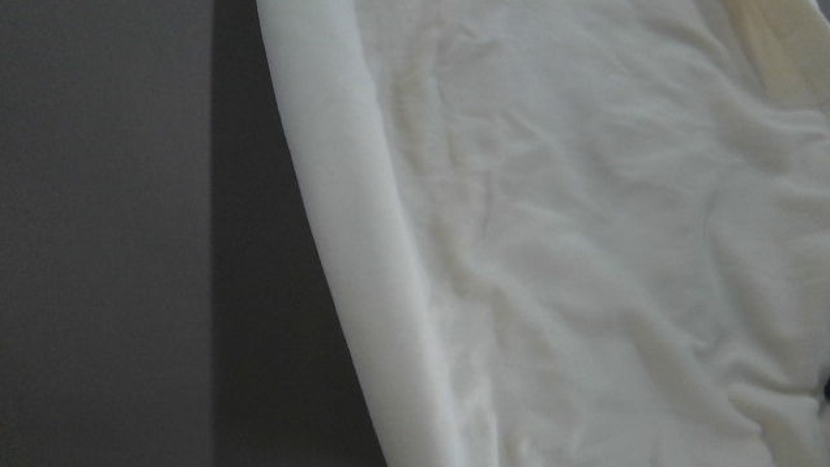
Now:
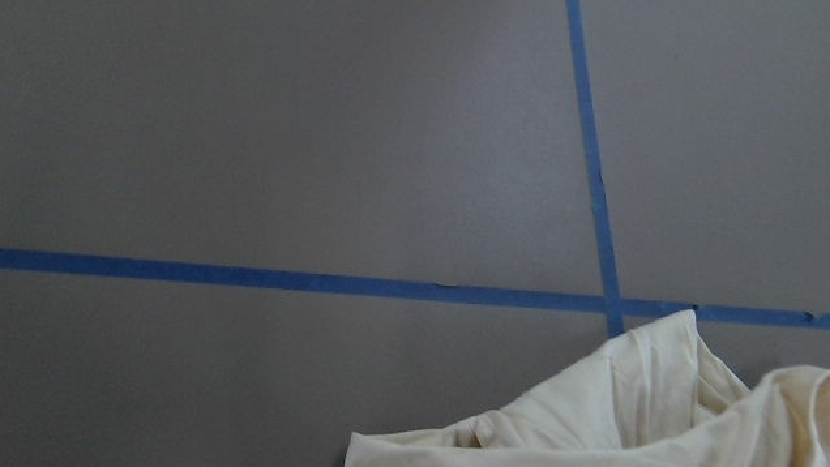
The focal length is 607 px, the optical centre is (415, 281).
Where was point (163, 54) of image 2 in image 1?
out of view
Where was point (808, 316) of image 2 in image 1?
out of view
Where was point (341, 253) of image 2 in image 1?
out of view
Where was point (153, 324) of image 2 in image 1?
out of view
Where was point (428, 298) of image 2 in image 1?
out of view
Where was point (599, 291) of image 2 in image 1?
out of view
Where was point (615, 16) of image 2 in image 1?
out of view
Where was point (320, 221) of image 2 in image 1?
out of view
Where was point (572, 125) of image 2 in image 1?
out of view
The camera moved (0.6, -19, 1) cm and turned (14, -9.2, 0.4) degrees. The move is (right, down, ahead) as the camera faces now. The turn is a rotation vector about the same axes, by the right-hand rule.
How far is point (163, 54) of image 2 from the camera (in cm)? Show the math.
Same point in image 1: out of view, so can't triangulate
Depth by eye ≈ 34.6 cm
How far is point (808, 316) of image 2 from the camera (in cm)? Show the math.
Same point in image 1: out of view, so can't triangulate
Depth by eye ≈ 36.5 cm
